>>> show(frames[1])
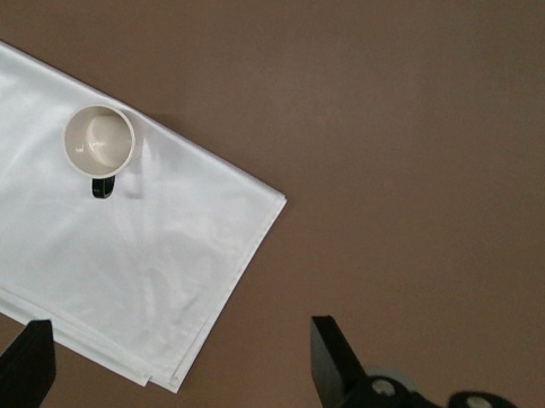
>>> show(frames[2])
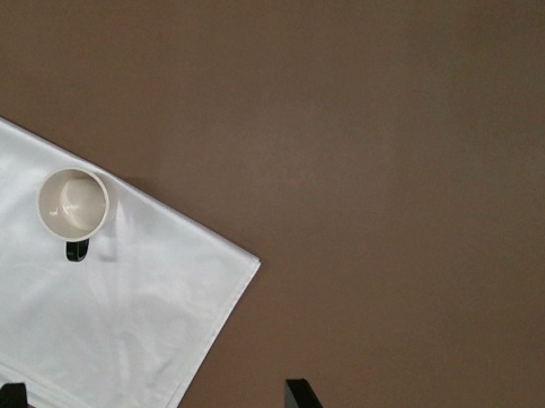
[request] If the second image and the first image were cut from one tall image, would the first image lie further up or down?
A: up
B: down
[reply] B
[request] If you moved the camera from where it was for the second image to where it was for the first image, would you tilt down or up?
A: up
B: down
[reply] B
